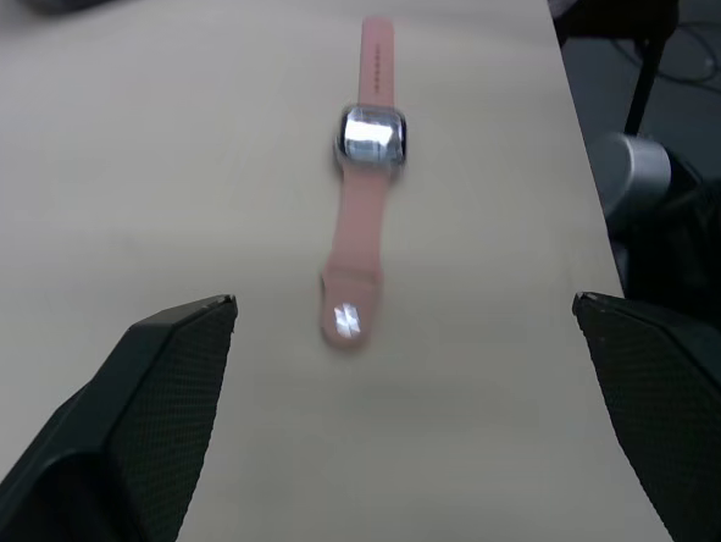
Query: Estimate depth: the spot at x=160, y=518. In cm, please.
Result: 6.7
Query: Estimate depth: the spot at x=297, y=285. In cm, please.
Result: 19.6
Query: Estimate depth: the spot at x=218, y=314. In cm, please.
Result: 9.4
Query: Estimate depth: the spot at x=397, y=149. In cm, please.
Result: 23.7
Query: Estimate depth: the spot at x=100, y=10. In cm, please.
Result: 30.4
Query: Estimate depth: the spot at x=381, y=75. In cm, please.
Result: 27.1
